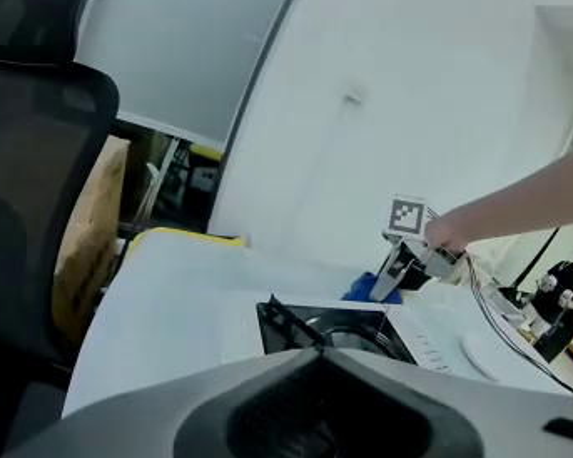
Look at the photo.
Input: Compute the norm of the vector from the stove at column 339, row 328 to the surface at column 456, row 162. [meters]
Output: It comes to 1.355 meters.
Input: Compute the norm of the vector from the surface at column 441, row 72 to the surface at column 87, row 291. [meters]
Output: It comes to 1.768 meters.
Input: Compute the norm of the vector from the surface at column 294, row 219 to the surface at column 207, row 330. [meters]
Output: It comes to 0.865 meters.
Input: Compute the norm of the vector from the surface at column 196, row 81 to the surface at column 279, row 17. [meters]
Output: It comes to 0.486 meters.
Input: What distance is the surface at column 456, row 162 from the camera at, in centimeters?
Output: I'd say 120.0 centimeters.
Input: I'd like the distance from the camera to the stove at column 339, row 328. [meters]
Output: About 0.304 meters from the camera.
